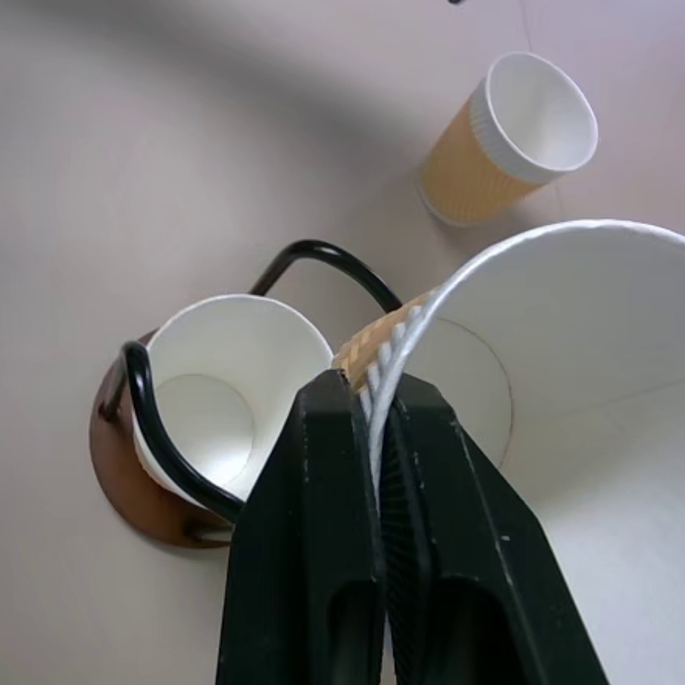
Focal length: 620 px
Operator: To grasp the cup at (524, 132), what opening width is needed?
Robot: 60 millimetres.
